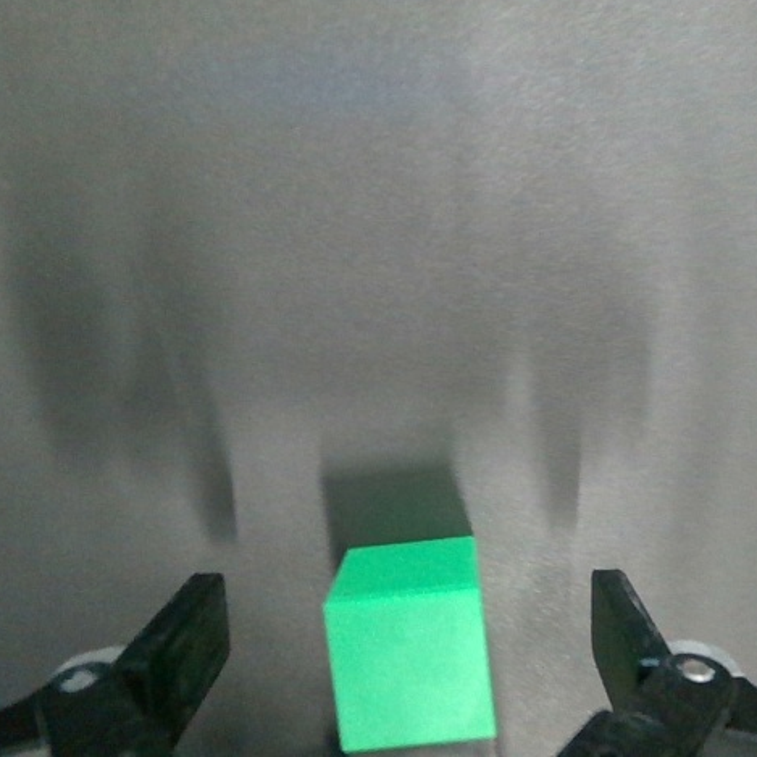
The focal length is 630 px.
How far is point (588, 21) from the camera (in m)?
0.144
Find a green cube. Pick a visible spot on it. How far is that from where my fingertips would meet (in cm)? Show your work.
Where the fingertips would meet: pixel (411, 613), depth: about 16.4 cm
Green cube: pixel (404, 618), depth: about 13.9 cm
Forward = object depth - fingertip depth = 13.9 - 16.4 = -2.5 cm
Right of the fingertips: about 0.0 cm
Down from the fingertips: about -0.8 cm
Distance = sqrt(forward^2 + right^2 + down^2) = sqrt((-2.5)^2 + 0.0^2 + (-0.8)^2) = 2.6 cm
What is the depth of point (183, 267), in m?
0.154
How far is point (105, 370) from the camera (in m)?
0.159
